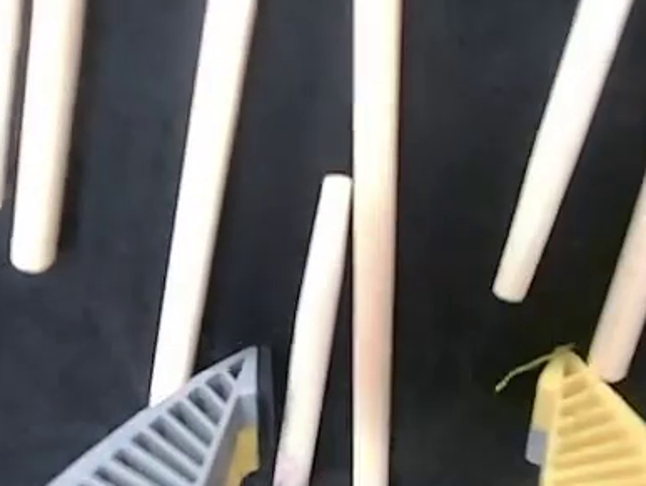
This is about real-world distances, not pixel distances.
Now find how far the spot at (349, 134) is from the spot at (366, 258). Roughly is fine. 0.02 m
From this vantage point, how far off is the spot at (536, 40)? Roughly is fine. 0.11 m
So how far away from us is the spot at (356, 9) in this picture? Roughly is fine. 0.10 m
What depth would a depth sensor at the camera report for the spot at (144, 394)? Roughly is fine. 0.13 m
